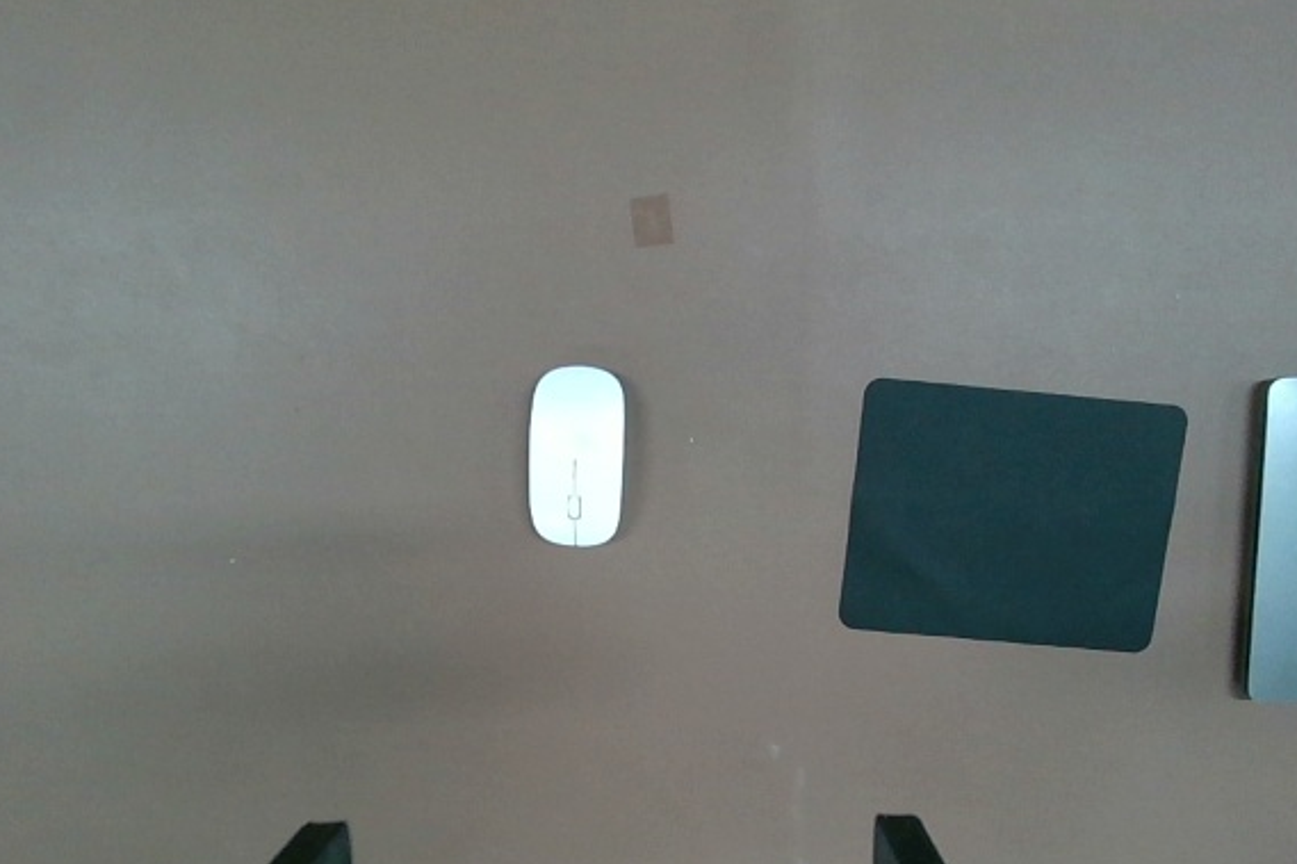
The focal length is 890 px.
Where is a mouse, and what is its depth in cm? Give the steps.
Position in the image: (577, 416)
Endpoints: (576, 365), (576, 545)
Span in the image = 545 - 365 = 180 px
Actual span ≈ 11.3 cm
Distance from the camera = focal length × actual span / span in the image = 890 × 11.3 / 180 = 55.9 cm
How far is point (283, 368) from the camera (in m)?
0.555
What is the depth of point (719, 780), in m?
0.593
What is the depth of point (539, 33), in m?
0.526
